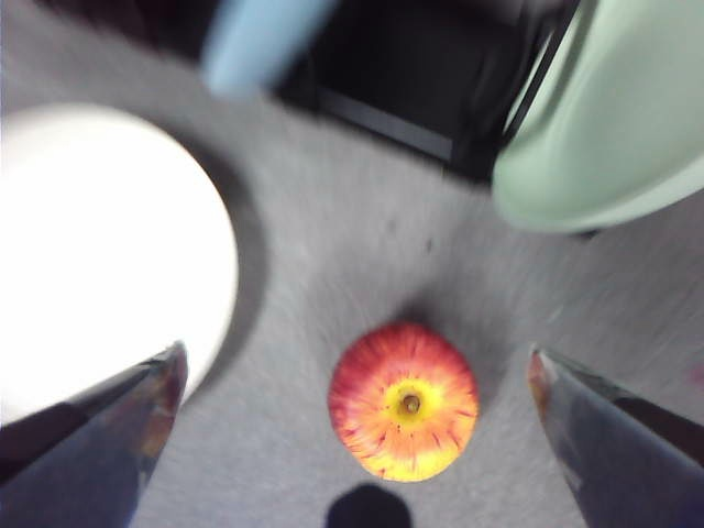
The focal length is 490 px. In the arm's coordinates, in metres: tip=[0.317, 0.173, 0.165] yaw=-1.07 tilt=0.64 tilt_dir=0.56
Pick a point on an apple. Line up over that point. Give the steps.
Apple: at (404, 402)
Where the gripper would land: (367, 373)
Gap right in the image: about 0.016 m
Gap up in the image: about -0.012 m
Image right, in the arm's axes = (cos(yaw), sin(yaw)) = (cos(-1.07), sin(-1.07)) = (0.480, -0.877)
Image up, in the arm's axes = (-sin(yaw), cos(yaw)) = (0.877, 0.480)
Move = gap right * image right + gap up * image up = 0.016 * (0.480, -0.877) + (-0.012) * (0.877, 0.480) = (-0.003, -0.020) m
Target = tip + move = (0.317, 0.173) + (-0.003, -0.020) = (0.314, 0.153) m
Length of the move = sqrt((-0.003)^2 + (-0.020)^2) = 0.02022 m
Lined up to begin with (within 0.02 m)? 0.02022 >= 0.02, so no
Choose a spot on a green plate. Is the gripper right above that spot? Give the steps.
Green plate: at (600, 132)
Where the gripper would land: (367, 373)
Gap right in the image: about 0.106 m
Gap up in the image: about 0.108 m
Image right, in the arm's axes = (cos(yaw), sin(yaw)) = (cos(-1.07), sin(-1.07)) = (0.480, -0.877)
Image up, in the arm's axes = (-sin(yaw), cos(yaw)) = (0.877, 0.480)
Move = gap right * image right + gap up * image up = 0.106 * (0.480, -0.877) + 0.108 * (0.877, 0.480) = (0.146, -0.041) m
Target = tip + move = (0.317, 0.173) + (0.146, -0.041) = (0.463, 0.132) m
Length of the move = sqrt(0.146^2 + (-0.041)^2) = 0.152 m
Lined up (within 0.02 m)? 0.152 >= 0.02, so no
